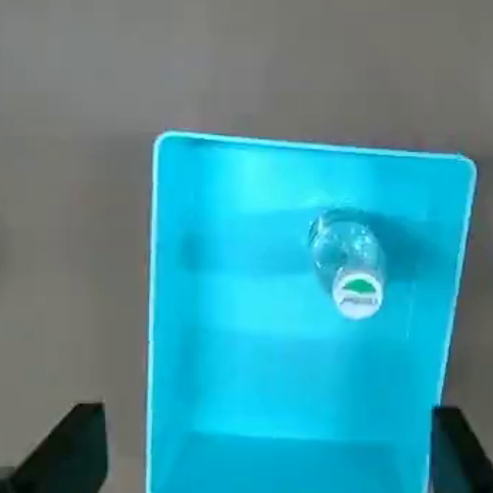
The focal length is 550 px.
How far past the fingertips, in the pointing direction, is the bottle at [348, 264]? around 21.1 centimetres
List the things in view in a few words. blue bin, clear bottle, black gripper fingers
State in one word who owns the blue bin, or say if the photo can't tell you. Unknown
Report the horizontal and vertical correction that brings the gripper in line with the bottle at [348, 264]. 3.6 centimetres to the right, 0.4 centimetres up
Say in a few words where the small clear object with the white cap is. inside the blue bin
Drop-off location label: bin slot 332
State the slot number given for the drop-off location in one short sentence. The drop-off location is bin slot 332.
